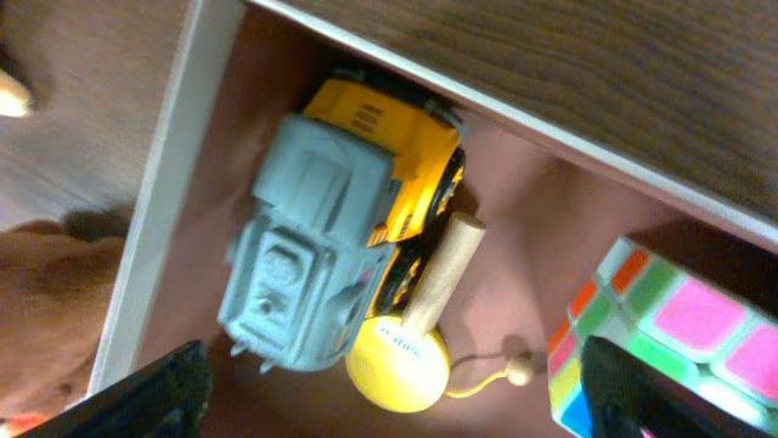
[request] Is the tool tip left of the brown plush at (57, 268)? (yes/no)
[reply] no
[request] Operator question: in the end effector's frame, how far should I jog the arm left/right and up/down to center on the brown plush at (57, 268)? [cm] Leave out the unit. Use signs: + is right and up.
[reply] (-17.3, -3.9)
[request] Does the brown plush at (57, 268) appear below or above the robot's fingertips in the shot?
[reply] above
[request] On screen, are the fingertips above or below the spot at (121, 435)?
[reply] above
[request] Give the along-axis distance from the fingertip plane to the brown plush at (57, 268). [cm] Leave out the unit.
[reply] 10.3
